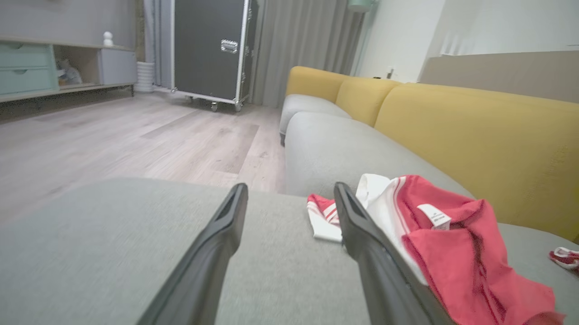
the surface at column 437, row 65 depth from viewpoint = 149.5 centimeters
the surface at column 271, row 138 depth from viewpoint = 193.4 centimeters
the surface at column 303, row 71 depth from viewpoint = 255.8 centimeters
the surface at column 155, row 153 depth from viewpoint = 126.7 centimeters
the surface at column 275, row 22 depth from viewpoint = 298.9 centimeters
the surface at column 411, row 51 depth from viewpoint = 177.5 centimeters
